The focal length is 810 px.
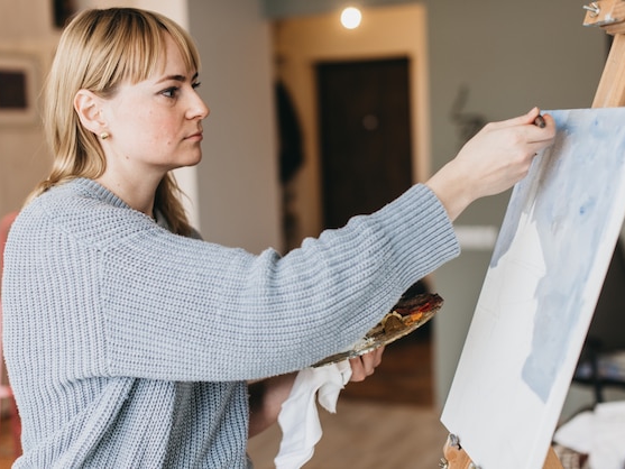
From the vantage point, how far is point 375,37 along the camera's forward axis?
6.83 m

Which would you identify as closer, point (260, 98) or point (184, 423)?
point (184, 423)

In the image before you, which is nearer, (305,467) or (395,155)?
(305,467)

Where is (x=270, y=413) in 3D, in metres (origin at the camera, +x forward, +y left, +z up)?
(1.57, 0.08, -0.35)

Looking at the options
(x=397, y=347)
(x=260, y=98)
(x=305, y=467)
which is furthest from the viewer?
(x=397, y=347)

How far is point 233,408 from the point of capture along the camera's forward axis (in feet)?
4.63

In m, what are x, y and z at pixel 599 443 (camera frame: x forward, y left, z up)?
(2.37, -0.83, -0.61)

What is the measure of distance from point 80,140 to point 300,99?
5871 mm

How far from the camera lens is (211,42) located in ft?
13.1

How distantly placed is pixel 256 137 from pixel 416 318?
3.18 metres

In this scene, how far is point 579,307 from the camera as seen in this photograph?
45.7 inches

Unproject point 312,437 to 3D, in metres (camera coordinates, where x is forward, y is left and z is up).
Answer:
(1.46, 0.00, -0.36)

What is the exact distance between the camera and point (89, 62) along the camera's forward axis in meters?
1.28

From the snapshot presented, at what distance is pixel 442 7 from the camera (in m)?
4.11

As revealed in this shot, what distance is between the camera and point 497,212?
4062mm

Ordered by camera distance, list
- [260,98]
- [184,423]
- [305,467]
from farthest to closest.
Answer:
[260,98]
[305,467]
[184,423]

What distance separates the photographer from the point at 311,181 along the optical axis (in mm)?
7211

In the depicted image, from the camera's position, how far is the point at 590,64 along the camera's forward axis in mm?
3803

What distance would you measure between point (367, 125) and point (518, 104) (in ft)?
10.3

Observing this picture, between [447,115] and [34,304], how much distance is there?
3262 millimetres

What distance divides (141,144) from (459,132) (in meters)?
3.05

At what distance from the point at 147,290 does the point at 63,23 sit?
13.9ft
